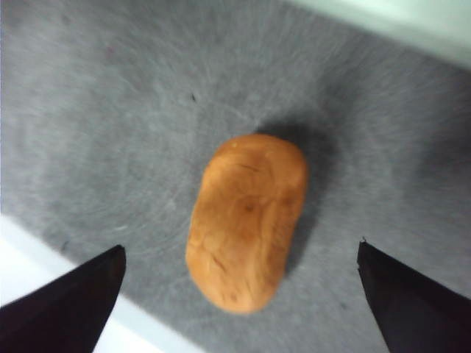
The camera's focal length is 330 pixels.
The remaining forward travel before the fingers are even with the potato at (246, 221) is 2.4 cm.
